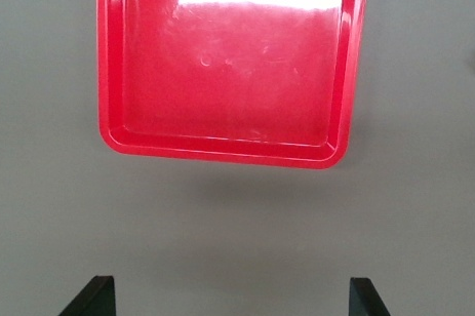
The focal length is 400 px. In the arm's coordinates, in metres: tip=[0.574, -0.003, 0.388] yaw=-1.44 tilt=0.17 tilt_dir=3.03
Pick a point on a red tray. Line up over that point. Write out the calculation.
Red tray: pixel (229, 49)
Where the gripper would land: (262, 109)
Offset right in the image ≈ -0.044 m
Offset up in the image ≈ 0.081 m
Image right, in the arm's axes = (cos(yaw), sin(yaw)) = (cos(-1.44), sin(-1.44)) = (0.130, -0.991)
Image up, in the arm's axes = (-sin(yaw), cos(yaw)) = (0.991, 0.130)
Move = offset right * image right + offset up * image up = -0.044 * (0.130, -0.991) + 0.081 * (0.991, 0.130) = (0.075, 0.054) m
Goal = tip + move = (0.574, -0.003) + (0.075, 0.054) = (0.649, 0.051) m
Length of the move = sqrt(0.075^2 + 0.054^2) = 0.092 m
Lined up already (within 0.02 m)? 0.092 >= 0.02, so no
